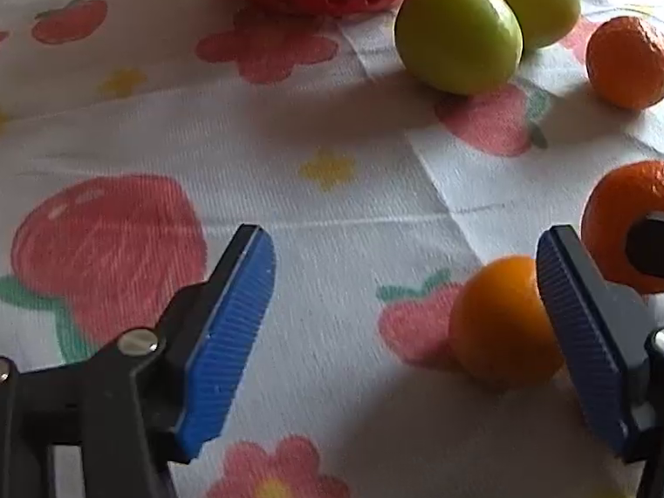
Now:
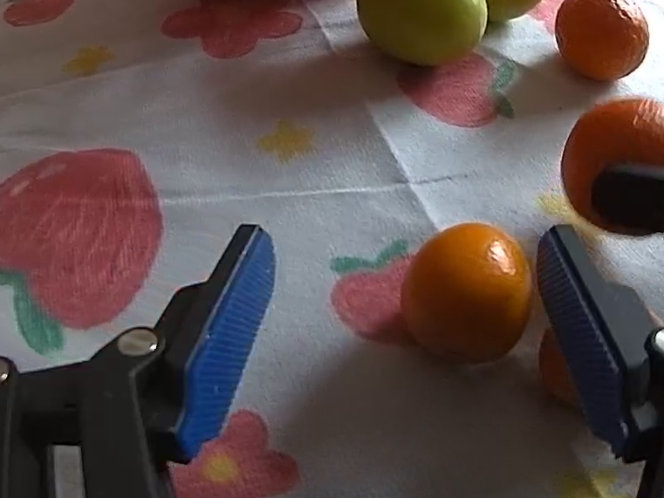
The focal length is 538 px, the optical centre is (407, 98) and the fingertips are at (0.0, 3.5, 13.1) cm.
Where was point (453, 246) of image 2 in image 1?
[497, 276]
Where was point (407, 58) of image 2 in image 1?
[444, 88]
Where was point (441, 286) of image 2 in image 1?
[486, 314]
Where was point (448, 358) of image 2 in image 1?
[493, 384]
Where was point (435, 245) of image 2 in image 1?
[483, 276]
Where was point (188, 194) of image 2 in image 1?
[231, 222]
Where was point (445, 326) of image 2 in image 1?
[491, 354]
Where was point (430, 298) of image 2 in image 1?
[476, 327]
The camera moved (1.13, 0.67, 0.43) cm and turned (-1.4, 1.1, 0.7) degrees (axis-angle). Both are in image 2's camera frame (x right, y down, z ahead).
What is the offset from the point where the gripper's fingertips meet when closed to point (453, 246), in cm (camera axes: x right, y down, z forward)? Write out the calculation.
Match in image 1: (497, 276)
Lens distortion: too large to triangulate
Depth by eye: about 13.2 cm
Right of the camera = (x - centre x) * depth / focal length = (453 - 407) * 13.2 / 538 = 1.1 cm
Down from the camera = (y - centre y) * depth / focal length = (246 - 98) * 13.2 / 538 = 3.6 cm
Offset = (right, down, depth) - fingertips = (1.1, 3.6, 13.2) - (0.0, 3.5, 13.1) = (1.1, 0.1, 0.1) cm
Would the fingertips close on that exact spot? yes
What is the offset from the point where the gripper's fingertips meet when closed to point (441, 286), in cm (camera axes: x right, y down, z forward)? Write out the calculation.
Match in image 1: (486, 314)
Lens distortion: too large to triangulate
Depth by eye: about 12.6 cm
Right of the camera: about 0.8 cm
Down from the camera: about 4.6 cm
Offset = (right, down, depth) - fingertips = (0.8, 4.6, 12.6) - (0.0, 3.5, 13.1) = (0.8, 1.1, -0.5) cm
Would the fingertips close on that exact spot? yes
